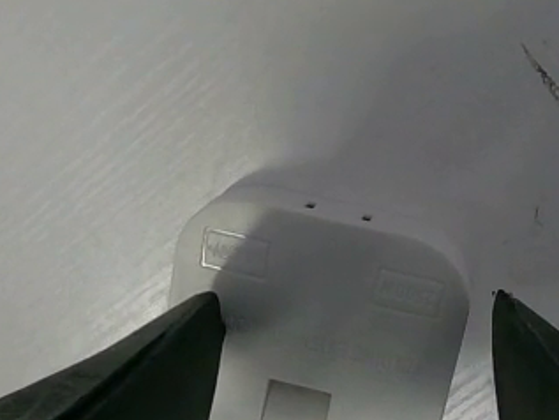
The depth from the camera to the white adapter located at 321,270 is 14.6 centimetres.
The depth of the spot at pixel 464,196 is 15.1 centimetres.
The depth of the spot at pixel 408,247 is 14.3 centimetres.
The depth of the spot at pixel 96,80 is 16.5 centimetres.
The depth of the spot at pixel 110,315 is 17.7 centimetres.
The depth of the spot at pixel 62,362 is 18.3 centimetres.
